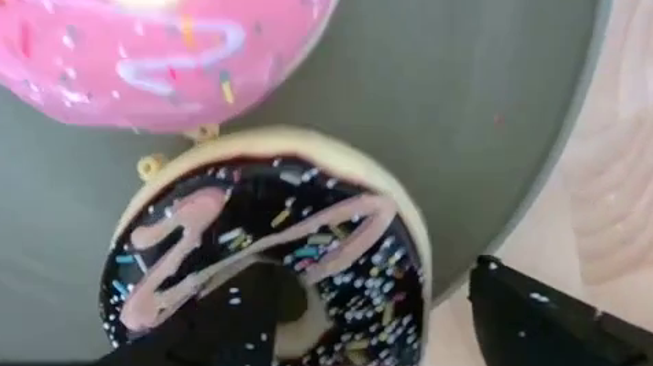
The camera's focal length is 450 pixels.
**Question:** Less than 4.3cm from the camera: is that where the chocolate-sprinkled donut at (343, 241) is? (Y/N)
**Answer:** N.

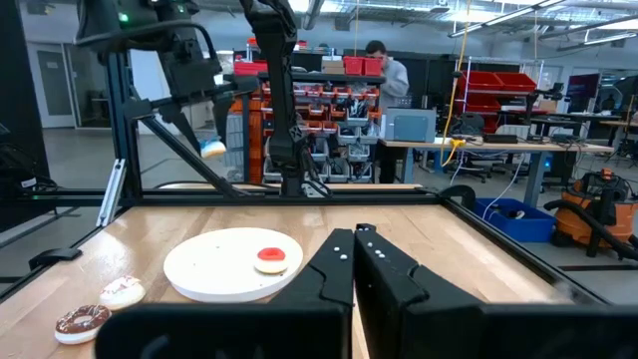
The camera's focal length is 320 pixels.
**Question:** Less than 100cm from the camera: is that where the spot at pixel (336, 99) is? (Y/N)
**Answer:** N.

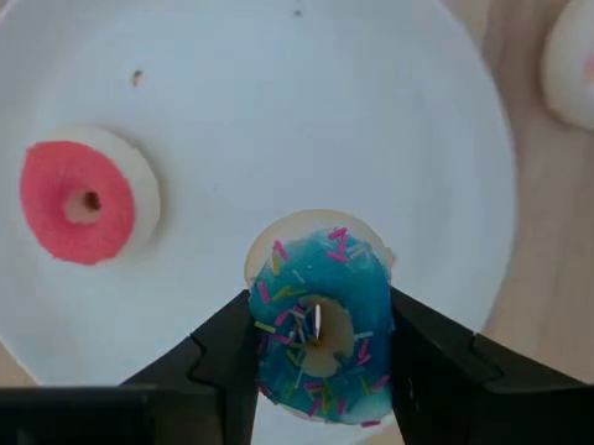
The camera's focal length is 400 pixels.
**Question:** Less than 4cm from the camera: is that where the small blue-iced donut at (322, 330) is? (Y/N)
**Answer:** N.

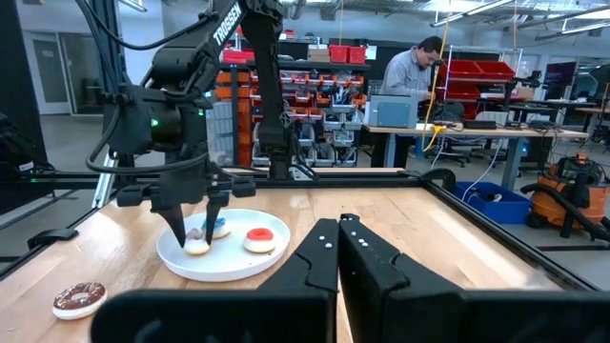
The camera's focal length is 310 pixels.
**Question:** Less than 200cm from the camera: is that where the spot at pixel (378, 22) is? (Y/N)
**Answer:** N.

